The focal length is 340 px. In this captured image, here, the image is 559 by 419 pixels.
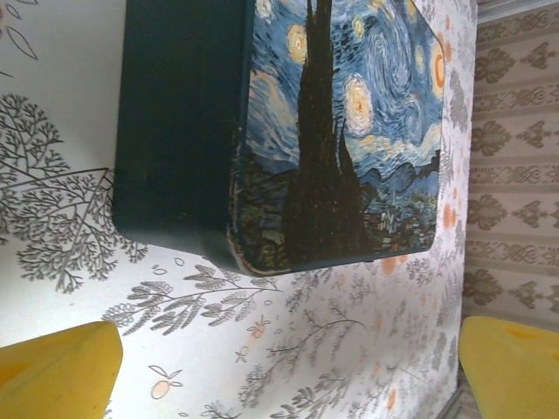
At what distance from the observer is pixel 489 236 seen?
0.628m

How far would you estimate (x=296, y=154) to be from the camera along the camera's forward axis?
0.335 feet

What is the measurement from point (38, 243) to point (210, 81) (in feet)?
0.271

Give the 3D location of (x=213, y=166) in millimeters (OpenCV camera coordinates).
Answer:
(-18, -11, 88)

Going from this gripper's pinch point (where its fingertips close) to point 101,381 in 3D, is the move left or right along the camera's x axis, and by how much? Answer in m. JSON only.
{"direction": "left", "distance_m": 0.048}

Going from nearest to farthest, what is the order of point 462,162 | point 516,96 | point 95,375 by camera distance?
point 95,375, point 462,162, point 516,96

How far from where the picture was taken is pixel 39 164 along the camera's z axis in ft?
0.376

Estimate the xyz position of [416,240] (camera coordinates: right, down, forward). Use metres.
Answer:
(0.074, 0.017, 0.188)

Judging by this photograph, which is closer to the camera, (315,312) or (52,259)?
(52,259)

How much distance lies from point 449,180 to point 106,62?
500 millimetres

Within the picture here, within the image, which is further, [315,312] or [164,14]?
[315,312]

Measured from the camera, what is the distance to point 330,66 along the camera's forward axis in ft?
0.375

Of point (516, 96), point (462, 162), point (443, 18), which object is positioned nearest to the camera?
point (443, 18)

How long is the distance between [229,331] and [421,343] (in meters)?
0.350

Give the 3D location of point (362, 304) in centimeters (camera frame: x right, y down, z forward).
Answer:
(7.1, 8.5, 30.5)

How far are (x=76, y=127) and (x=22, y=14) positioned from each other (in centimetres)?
3.7

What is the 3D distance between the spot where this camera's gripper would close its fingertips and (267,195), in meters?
0.039

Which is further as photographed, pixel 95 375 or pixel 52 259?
pixel 52 259

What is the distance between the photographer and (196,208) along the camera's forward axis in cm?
9.3

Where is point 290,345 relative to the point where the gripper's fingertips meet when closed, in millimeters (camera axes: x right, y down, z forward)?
(3, 56, 132)

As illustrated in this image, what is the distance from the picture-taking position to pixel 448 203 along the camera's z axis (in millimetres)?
513

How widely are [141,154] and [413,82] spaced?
137mm

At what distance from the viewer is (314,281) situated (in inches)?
9.61

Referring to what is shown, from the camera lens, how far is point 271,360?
211 millimetres

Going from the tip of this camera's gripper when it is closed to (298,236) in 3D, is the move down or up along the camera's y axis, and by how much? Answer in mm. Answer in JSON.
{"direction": "up", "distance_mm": 26}

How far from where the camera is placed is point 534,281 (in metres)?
0.580

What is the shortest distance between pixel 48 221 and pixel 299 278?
0.500ft
